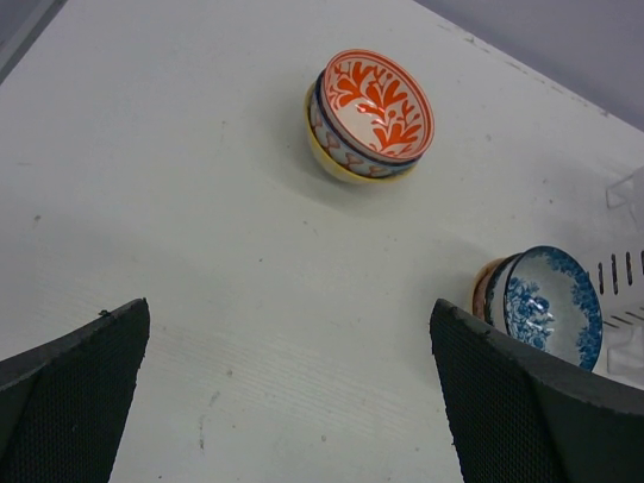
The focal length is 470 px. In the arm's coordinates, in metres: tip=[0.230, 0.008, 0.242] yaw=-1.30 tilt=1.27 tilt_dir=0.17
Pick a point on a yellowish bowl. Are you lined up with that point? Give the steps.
Yellowish bowl: at (332, 168)
Going straight down, the gripper lands at: (196, 406)
Offset right in the image ≈ 0.095 m
Offset up in the image ≈ 0.202 m
Image right, in the arm's axes = (cos(yaw), sin(yaw)) = (cos(-1.30), sin(-1.30)) = (0.267, -0.964)
Image up, in the arm's axes = (-sin(yaw), cos(yaw)) = (0.964, 0.267)
Move = offset right × image right + offset up × image up = 0.095 × (0.267, -0.964) + 0.202 × (0.964, 0.267) = (0.220, -0.038) m
Target = tip + move = (0.230, 0.008) + (0.220, -0.038) = (0.450, -0.030) m
Length of the move = √(0.220² + (-0.038)²) = 0.223 m
Lined up (within 0.02 m)? 0.223 ≥ 0.02, so no
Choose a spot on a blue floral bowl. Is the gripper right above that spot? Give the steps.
Blue floral bowl: at (546, 302)
Going straight down, the gripper lands at: (196, 406)
Offset right in the image ≈ 0.310 m
Offset up in the image ≈ 0.098 m
Image right, in the arm's axes = (cos(yaw), sin(yaw)) = (cos(-1.30), sin(-1.30)) = (0.267, -0.964)
Image up, in the arm's axes = (-sin(yaw), cos(yaw)) = (0.964, 0.267)
Move = offset right × image right + offset up × image up = 0.310 × (0.267, -0.964) + 0.098 × (0.964, 0.267) = (0.177, -0.273) m
Target = tip + move = (0.230, 0.008) + (0.177, -0.273) = (0.407, -0.265) m
Length of the move = √(0.177² + (-0.273)²) = 0.325 m
Lined up (within 0.02 m)? 0.325 ≥ 0.02, so no
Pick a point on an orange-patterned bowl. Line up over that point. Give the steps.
Orange-patterned bowl: at (375, 104)
Going straight down, the gripper lands at: (196, 406)
Offset right in the image ≈ 0.140 m
Offset up in the image ≈ 0.284 m
Image right, in the arm's axes = (cos(yaw), sin(yaw)) = (cos(-1.30), sin(-1.30)) = (0.267, -0.964)
Image up, in the arm's axes = (-sin(yaw), cos(yaw)) = (0.964, 0.267)
Move = offset right × image right + offset up × image up = 0.140 × (0.267, -0.964) + 0.284 × (0.964, 0.267) = (0.311, -0.059) m
Target = tip + move = (0.230, 0.008) + (0.311, -0.059) = (0.541, -0.051) m
Length of the move = √(0.311² + (-0.059)²) = 0.317 m
Lined up to begin with (within 0.02 m)? 0.317 ≥ 0.02, so no
